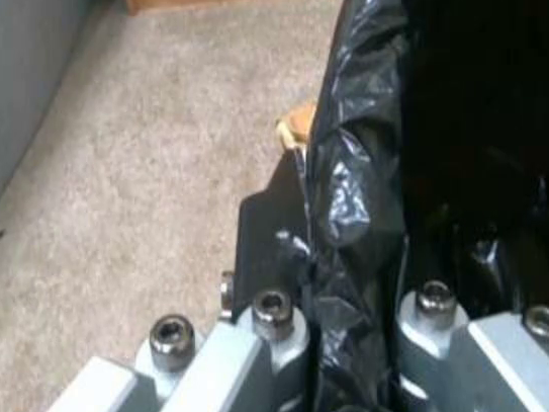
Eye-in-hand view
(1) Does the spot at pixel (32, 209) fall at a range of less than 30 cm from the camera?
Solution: nope
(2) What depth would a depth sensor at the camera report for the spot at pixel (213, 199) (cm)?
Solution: 60.3 cm
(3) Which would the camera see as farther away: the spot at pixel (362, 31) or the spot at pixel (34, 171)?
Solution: the spot at pixel (34, 171)
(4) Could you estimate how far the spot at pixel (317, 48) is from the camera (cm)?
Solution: 76.2 cm
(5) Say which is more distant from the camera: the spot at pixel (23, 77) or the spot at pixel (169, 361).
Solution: the spot at pixel (23, 77)
